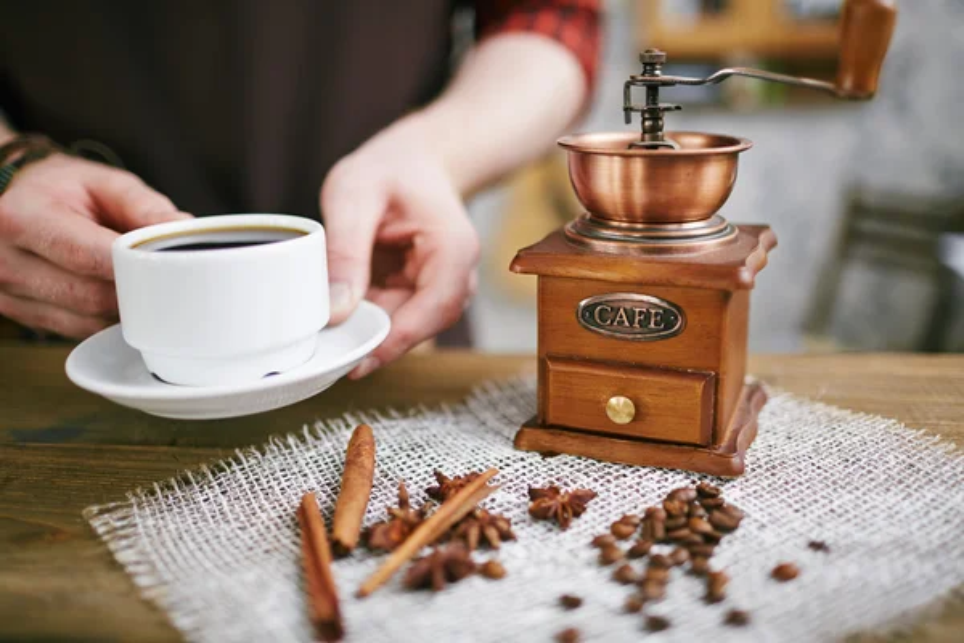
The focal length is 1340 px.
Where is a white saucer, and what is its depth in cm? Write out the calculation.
Pixel: (224, 401)
Endpoints: (73, 381), (388, 333)
Span in the image = √((388 - 73)² + (381 - 333)²) = 319 px
Real span ≈ 14.4 cm
Depth = focal length × real span / span in the image = 1340 × 14.4 / 319 = 60.5 cm
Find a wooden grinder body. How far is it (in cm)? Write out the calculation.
Pixel: (646, 354)
Endpoints: (540, 354), (746, 354)
Span in the image = 746 - 540 = 206 px
Real span ≈ 9.6 cm
Depth = focal length × real span / span in the image = 1340 × 9.6 / 206 = 62.4 cm
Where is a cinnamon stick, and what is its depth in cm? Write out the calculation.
Pixel: (318, 573)
Endpoints: (306, 494), (330, 640)
Span in the image = √((330 - 306)² + (640 - 494)²) = 148 px
Real span ≈ 5.7 cm
Depth = focal length × real span / span in the image = 1340 × 5.7 / 148 = 51.6 cm
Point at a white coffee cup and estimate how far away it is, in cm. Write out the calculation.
Pixel: (222, 296)
Endpoints: (119, 306), (326, 286)
Span in the image = √((326 - 119)² + (306 - 286)²) = 208 px
Real span ≈ 9.1 cm
Depth = focal length × real span / span in the image = 1340 × 9.1 / 208 = 58.6 cm
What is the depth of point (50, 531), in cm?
57.2
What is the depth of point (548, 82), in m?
0.886
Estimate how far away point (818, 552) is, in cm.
54.7
